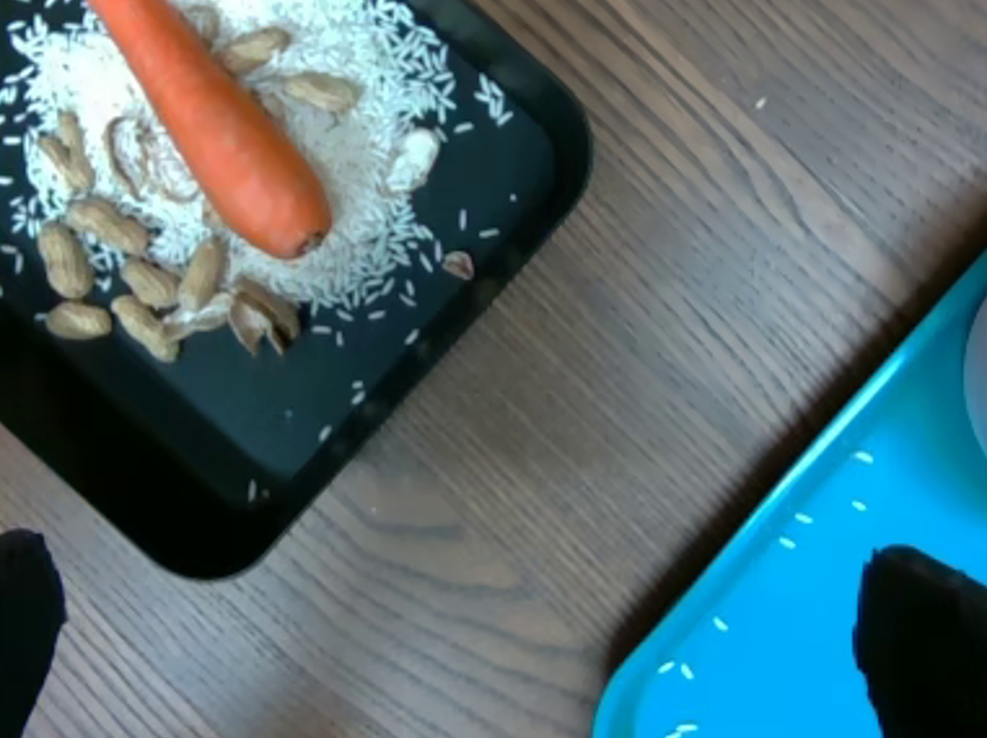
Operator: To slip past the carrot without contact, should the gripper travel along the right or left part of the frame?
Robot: right
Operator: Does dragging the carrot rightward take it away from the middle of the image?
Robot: no
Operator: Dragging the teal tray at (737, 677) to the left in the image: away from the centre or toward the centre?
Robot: toward the centre
